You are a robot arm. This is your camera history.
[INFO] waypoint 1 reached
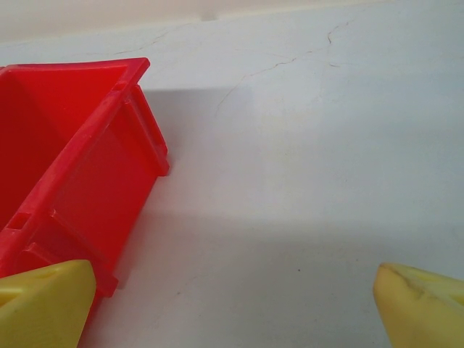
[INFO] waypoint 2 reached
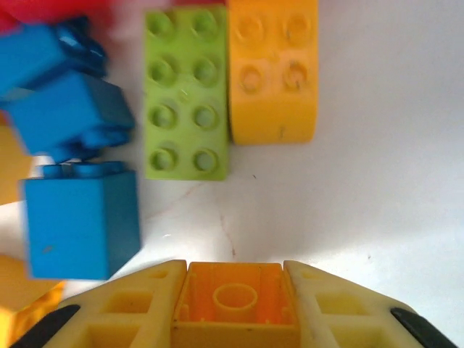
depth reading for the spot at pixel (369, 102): 12 cm
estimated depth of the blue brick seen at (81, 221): 10 cm
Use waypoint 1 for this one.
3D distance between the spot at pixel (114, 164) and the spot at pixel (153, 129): 4 cm
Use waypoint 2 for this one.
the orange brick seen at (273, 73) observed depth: 10 cm
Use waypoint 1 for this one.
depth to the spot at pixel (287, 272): 16 cm
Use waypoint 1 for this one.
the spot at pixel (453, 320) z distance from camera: 6 cm
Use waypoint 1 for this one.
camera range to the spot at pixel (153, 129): 20 cm
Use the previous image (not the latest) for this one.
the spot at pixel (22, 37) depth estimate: 49 cm
